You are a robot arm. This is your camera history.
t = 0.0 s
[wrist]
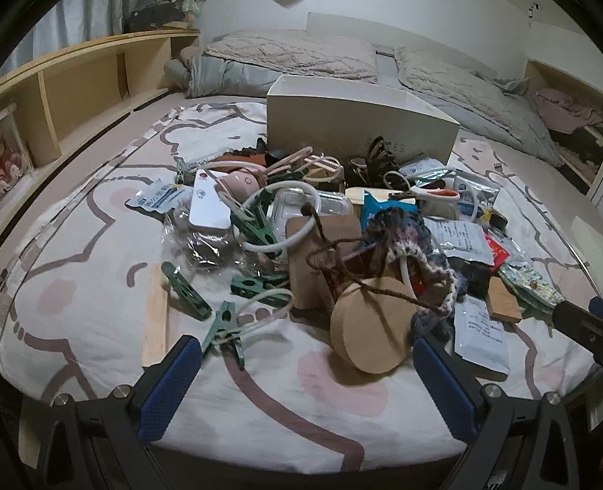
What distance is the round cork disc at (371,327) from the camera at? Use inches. 6.0 inches.
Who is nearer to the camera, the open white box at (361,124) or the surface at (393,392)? The surface at (393,392).
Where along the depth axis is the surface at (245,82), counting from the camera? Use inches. 30.4 inches.
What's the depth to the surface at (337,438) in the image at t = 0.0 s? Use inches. 4.9 inches.
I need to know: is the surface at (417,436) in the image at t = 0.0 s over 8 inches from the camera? Nope.
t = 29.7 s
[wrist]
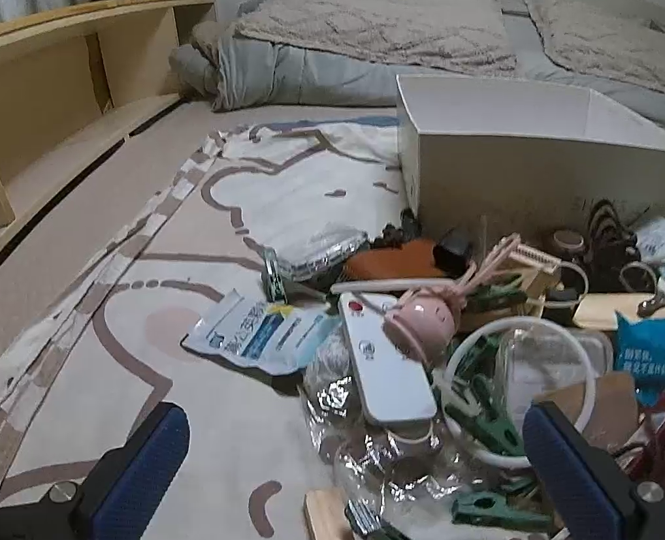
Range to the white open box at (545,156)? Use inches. 11.5 inches.
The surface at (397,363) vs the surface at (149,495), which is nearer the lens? The surface at (149,495).
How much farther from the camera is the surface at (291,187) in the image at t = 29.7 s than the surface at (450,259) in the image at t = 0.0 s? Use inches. 10.3 inches.
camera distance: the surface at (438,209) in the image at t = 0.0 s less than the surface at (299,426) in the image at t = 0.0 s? Nope.
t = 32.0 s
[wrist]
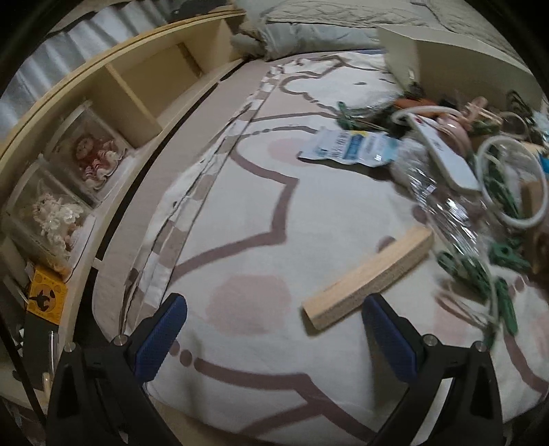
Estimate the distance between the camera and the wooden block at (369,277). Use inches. 4.3 inches.
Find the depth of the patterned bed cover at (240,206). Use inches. 7.4 inches.
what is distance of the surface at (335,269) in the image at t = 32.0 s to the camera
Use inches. 5.2 inches.
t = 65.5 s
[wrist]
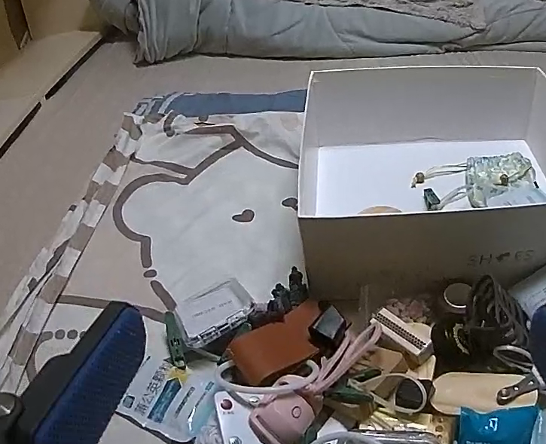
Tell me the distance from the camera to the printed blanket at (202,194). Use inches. 22.6 inches.
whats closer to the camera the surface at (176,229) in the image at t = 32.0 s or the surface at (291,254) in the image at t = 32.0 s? The surface at (291,254) in the image at t = 32.0 s.
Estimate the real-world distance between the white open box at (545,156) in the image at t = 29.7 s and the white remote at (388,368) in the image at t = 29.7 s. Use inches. 8.9 inches.
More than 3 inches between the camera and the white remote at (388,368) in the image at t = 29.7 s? Yep.
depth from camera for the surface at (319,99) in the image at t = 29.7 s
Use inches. 32.7 inches.
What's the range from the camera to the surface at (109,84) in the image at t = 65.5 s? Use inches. 32.9 inches.
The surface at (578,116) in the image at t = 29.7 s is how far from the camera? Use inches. 19.5 inches.
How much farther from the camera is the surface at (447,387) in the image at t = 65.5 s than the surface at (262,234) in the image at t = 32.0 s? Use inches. 6.5 inches.
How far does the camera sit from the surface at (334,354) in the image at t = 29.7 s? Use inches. 8.4 inches.
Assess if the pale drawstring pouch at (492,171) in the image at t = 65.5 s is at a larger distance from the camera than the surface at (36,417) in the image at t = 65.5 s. Yep.
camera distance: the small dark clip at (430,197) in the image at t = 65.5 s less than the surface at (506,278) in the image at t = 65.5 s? Nope.
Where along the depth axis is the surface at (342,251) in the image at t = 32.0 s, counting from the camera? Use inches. 5.5 inches.
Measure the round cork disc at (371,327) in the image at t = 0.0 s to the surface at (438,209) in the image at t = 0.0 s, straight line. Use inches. 7.2 inches.
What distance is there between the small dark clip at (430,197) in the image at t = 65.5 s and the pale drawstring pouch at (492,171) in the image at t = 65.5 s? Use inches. 4.1 inches.
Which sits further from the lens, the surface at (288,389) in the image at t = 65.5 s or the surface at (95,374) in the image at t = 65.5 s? The surface at (288,389) in the image at t = 65.5 s.
